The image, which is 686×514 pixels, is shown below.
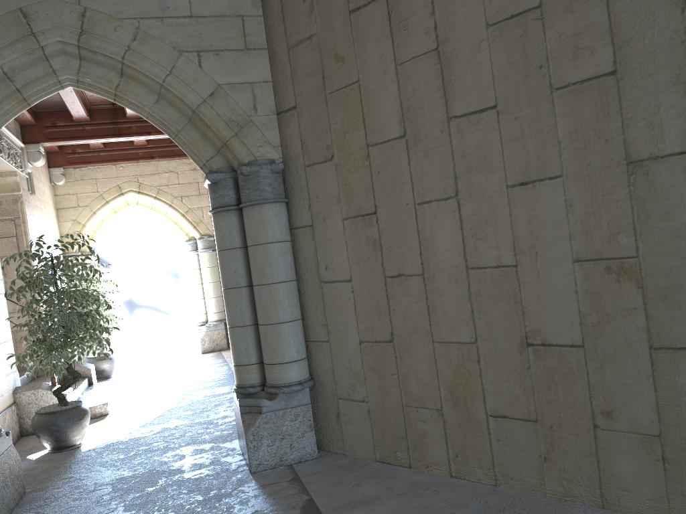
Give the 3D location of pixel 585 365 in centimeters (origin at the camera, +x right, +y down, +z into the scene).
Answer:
(97, 33, 238)

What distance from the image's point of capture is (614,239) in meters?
2.24

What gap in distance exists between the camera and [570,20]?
2.26 metres

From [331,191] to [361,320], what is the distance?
0.73 metres

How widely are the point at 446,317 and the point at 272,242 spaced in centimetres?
113

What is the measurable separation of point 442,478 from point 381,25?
7.36 feet

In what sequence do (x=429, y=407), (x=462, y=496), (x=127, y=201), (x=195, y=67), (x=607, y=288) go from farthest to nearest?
(x=127, y=201) > (x=195, y=67) > (x=429, y=407) > (x=462, y=496) > (x=607, y=288)

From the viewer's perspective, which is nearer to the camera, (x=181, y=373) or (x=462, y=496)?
(x=462, y=496)

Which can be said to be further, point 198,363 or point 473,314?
point 198,363

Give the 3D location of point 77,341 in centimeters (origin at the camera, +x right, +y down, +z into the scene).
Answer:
(-204, 44, 455)

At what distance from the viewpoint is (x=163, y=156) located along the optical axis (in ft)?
28.5

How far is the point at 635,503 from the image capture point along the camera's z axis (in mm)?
2310

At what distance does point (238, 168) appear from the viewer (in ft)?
11.2

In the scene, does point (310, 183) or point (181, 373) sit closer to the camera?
point (310, 183)

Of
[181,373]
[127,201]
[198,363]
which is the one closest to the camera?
[181,373]

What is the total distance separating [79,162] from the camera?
8370 mm

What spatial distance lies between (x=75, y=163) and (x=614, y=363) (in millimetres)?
7986

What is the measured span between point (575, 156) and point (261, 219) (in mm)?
1746

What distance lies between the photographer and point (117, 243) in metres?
10.4

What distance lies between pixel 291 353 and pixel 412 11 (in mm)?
1903

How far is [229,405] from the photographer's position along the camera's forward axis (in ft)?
17.0

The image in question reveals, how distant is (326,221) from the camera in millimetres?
3337

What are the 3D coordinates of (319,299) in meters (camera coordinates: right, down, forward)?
(-0.13, 0.09, 3.46)
